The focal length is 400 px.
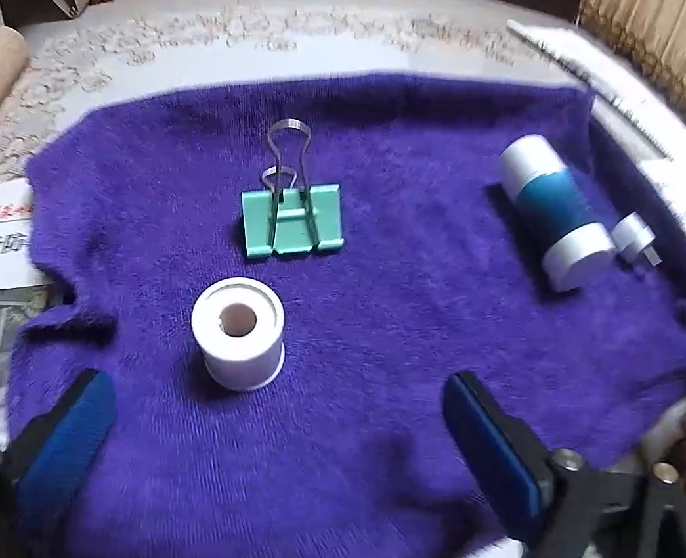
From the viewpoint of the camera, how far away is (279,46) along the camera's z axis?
28.7 centimetres

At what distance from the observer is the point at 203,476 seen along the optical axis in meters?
0.117

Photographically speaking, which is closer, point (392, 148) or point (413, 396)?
point (413, 396)

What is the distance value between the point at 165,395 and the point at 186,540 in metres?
0.054

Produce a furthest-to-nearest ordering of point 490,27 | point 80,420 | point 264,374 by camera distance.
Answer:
point 490,27, point 264,374, point 80,420

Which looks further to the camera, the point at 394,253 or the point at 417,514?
the point at 394,253

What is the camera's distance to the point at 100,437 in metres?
0.092

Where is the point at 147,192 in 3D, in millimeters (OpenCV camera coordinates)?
(-91, -41, 170)

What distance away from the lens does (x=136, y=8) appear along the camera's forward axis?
124.0cm

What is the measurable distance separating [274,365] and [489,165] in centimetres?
17.5

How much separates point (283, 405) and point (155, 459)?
48 mm

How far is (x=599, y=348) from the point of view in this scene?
17.0cm

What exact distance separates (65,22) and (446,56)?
1.770 meters

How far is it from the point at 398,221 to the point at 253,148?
0.083 metres

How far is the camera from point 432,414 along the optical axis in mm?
143

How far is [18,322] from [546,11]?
9.551 feet

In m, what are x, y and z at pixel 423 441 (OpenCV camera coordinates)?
(0.031, 0.058, 0.137)

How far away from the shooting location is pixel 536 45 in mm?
386

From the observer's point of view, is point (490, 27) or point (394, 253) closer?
point (394, 253)

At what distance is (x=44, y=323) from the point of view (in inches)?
3.67

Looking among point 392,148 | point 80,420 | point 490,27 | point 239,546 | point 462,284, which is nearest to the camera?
point 80,420

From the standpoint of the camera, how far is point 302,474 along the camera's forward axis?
0.407 feet

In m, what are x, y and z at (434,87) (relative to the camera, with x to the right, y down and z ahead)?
(0.057, -0.111, 0.216)
